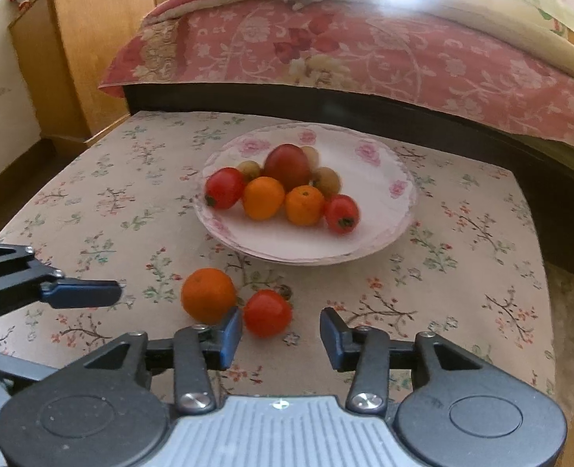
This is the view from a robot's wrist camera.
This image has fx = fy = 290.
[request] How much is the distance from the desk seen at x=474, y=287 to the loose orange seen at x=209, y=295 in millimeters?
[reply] 192
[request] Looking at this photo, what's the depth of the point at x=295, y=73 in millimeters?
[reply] 314
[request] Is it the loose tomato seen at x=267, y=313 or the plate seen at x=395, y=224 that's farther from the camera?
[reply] plate
